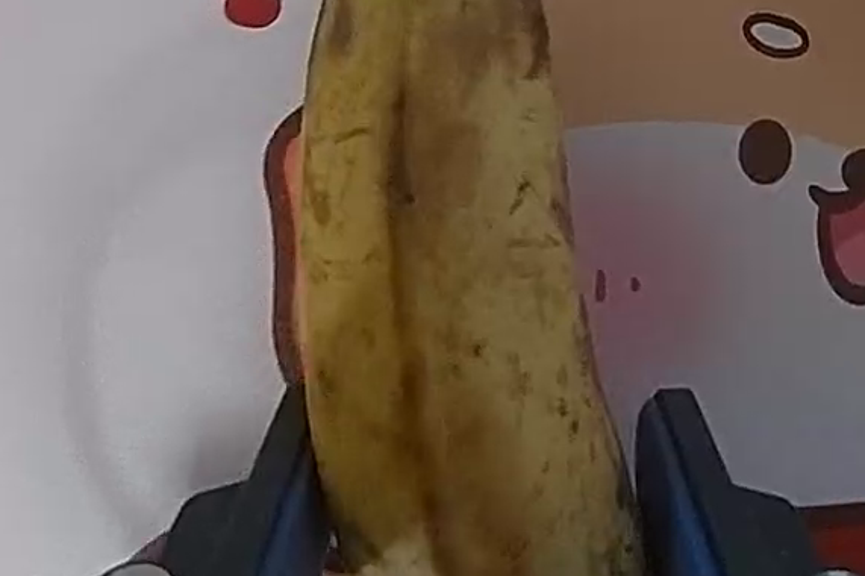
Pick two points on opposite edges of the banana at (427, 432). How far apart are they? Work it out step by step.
Actual size ~ 3.3 cm
Endpoints: (318, 468), (597, 379)
Size in pixels = sqrt((597 - 318)**2 + (468 - 379)**2) = 293 px
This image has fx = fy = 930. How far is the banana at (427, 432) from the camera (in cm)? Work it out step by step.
Distance from the camera = focal length * actual size / size in pixels = 930 * 3.3 / 293 = 10.5 cm
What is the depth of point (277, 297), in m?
0.134
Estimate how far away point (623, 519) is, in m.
0.102
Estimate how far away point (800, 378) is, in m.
0.136
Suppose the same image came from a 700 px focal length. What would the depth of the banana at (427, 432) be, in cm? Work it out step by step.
Distance from the camera = focal length * actual size / size in pixels = 700 * 3.3 / 293 = 7.9 cm
